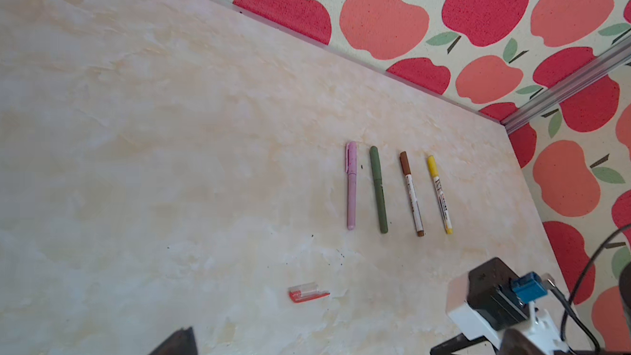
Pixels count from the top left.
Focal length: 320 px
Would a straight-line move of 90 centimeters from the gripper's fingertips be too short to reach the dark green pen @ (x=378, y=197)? no
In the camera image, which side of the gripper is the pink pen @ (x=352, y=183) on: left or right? right
